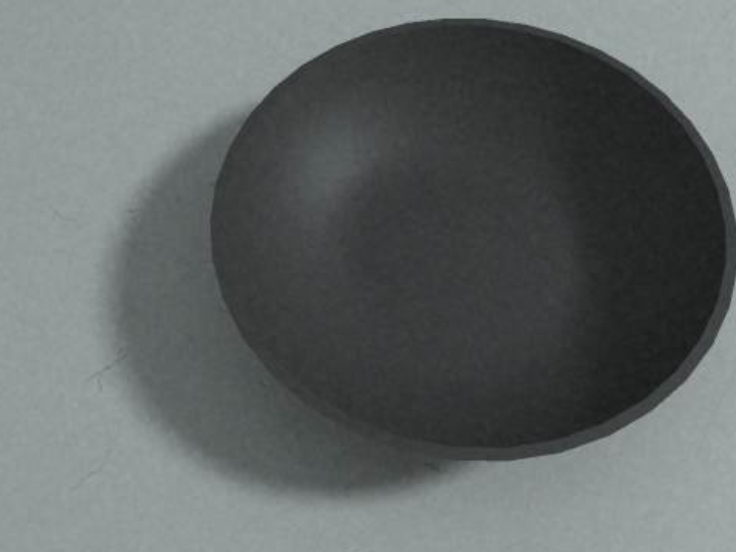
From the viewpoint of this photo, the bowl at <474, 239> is 21.8 cm away.
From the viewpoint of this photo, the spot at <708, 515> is 17.9 cm away.
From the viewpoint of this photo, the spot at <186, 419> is 19.8 cm away.
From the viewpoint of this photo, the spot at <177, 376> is 20.4 cm away.
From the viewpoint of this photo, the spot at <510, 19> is 26.8 cm away.
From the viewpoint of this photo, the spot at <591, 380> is 18.4 cm away.
